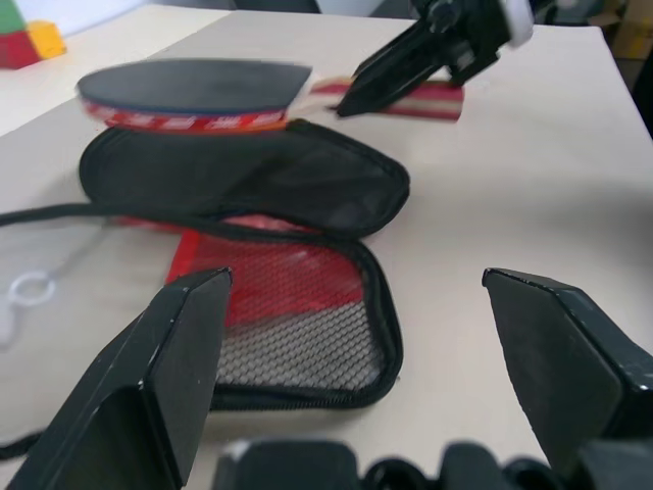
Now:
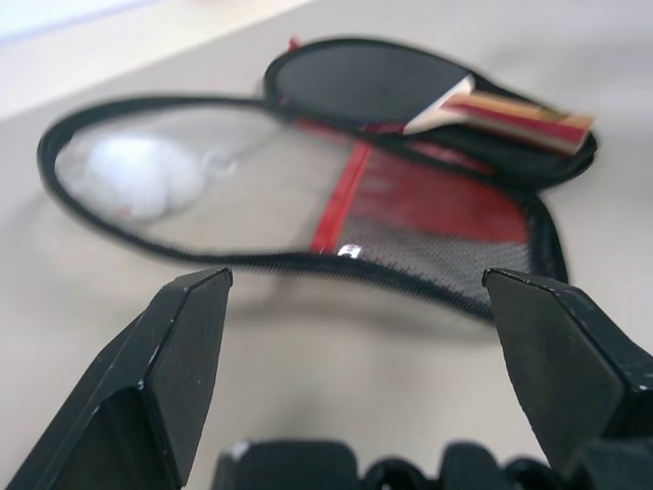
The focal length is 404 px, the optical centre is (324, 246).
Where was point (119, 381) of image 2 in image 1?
on the gripper
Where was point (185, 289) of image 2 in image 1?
on the gripper
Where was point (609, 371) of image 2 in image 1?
on the gripper
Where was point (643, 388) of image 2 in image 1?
on the gripper
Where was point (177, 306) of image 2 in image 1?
on the gripper
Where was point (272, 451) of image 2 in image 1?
on the gripper
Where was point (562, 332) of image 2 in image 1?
on the gripper
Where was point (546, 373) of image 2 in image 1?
on the gripper
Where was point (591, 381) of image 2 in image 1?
on the gripper
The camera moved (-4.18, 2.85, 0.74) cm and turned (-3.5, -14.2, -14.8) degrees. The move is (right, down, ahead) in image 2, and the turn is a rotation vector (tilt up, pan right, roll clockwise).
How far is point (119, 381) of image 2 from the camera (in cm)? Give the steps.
Match in image 1: it moves with the camera, so can't triangulate
Estimated depth ≈ 5.8 cm
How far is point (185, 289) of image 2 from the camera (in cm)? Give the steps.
Match in image 1: it moves with the camera, so can't triangulate
Estimated depth ≈ 7.7 cm
